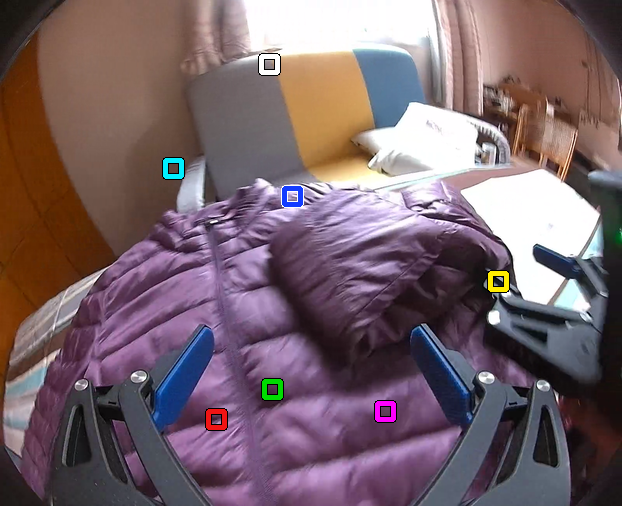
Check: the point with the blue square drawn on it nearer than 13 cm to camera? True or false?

false

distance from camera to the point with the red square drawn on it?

12.7 cm

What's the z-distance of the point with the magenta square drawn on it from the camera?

11.9 cm

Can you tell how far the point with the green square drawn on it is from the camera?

14.0 cm

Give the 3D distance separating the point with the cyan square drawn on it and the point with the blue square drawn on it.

112.0 cm

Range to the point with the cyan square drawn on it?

106.6 cm

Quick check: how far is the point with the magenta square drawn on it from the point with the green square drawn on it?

7.3 cm

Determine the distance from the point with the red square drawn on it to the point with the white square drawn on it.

105.1 cm

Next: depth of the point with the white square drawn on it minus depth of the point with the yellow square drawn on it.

57.7 cm

